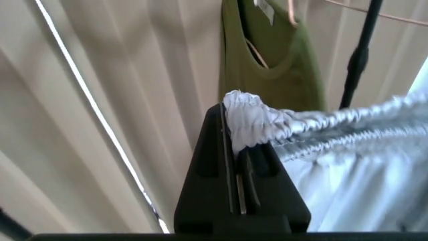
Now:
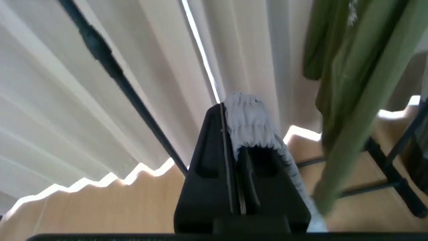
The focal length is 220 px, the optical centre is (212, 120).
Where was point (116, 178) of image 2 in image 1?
out of view
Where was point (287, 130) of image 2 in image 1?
hidden
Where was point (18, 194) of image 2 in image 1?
out of view
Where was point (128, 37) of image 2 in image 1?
[25, 139]
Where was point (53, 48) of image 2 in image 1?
out of view
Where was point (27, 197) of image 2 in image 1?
out of view
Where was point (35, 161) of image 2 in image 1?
out of view
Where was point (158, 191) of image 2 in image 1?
out of view
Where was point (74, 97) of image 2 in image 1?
out of view
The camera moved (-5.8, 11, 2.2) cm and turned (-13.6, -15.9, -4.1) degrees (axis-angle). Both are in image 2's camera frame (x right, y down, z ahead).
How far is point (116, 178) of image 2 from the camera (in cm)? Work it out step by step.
Same point in image 1: out of view, so can't triangulate
Depth by eye ≈ 111.4 cm
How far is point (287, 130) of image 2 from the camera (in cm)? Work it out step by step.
Same point in image 1: hidden, so can't triangulate
Depth by eye ≈ 101.3 cm
